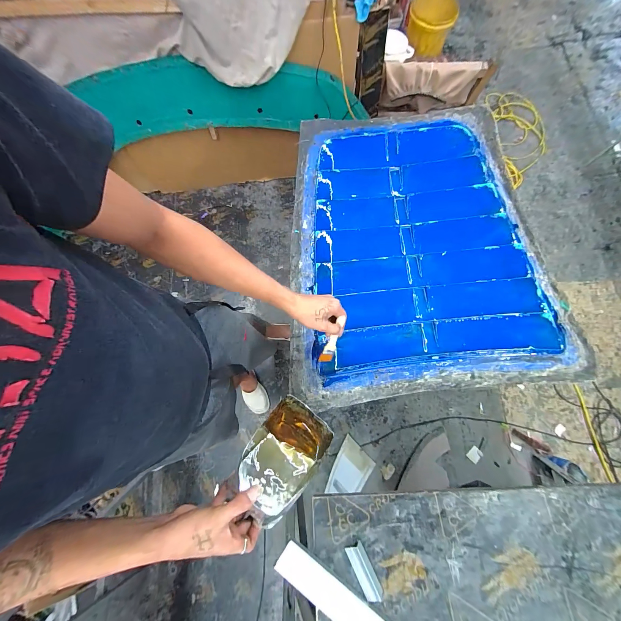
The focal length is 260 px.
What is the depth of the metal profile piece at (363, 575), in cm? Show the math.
Endpoints: (352, 545), (378, 602)
Real size ≈ 11.0 cm
Size in pixels = √((378 - 352)² + (602 - 545)²) = 63 px
Depth = focal length × real size / size in pixels = 260 × 11.0 / 63 = 45.4 cm
